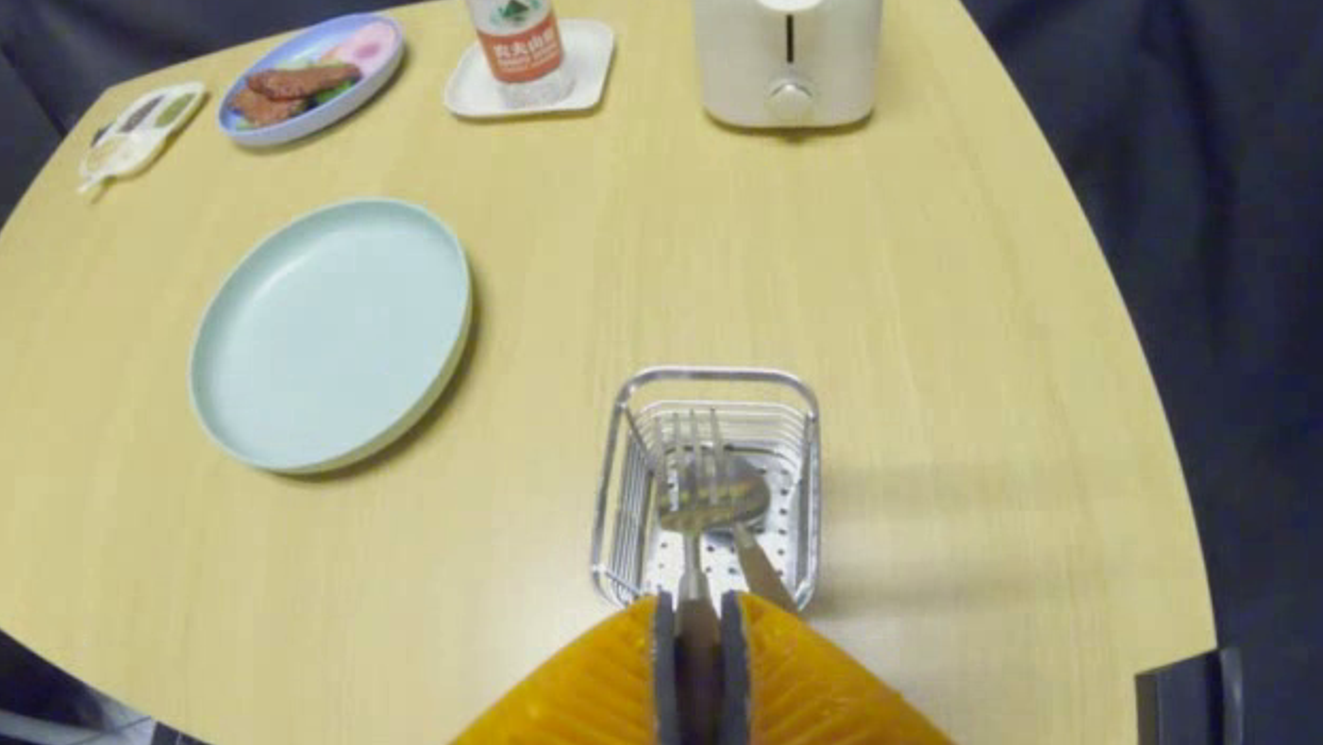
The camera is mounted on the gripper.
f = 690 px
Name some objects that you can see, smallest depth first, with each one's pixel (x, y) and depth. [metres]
1. light blue plate: [337, 333], 0.389 m
2. white square plate: [471, 92], 0.531 m
3. light blue plate: [375, 43], 0.586 m

